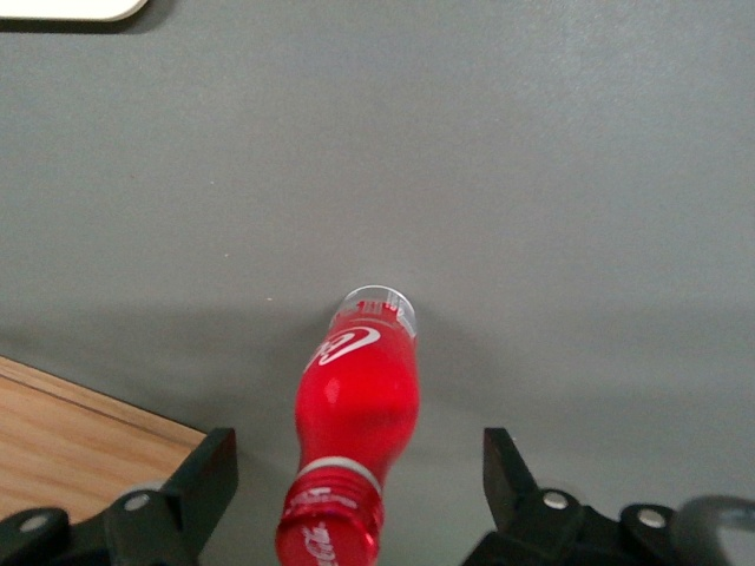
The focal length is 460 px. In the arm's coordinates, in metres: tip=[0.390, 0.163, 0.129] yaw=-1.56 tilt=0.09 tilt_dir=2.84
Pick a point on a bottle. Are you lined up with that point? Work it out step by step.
Bottle: at (360, 395)
Where the gripper would land: (354, 439)
Gap right in the picture: about 0.002 m
Gap up in the picture: about 0.013 m
Picture right, in the arm's axes = (cos(yaw), sin(yaw)) = (cos(-1.56), sin(-1.56)) = (0.011, -1.000)
Picture up, in the arm's axes = (-sin(yaw), cos(yaw)) = (1.000, 0.011)
Move = gap right * picture right + gap up * picture up = 0.002 * (0.011, -1.000) + 0.013 * (1.000, 0.011) = (0.013, -0.002) m
Goal = tip + move = (0.390, 0.163) + (0.013, -0.002) = (0.403, 0.161) m
Distance to move = sqrt(0.013^2 + (-0.002)^2) = 0.013 m
Lined up (within 0.02 m)? 0.013 < 0.02, so yes
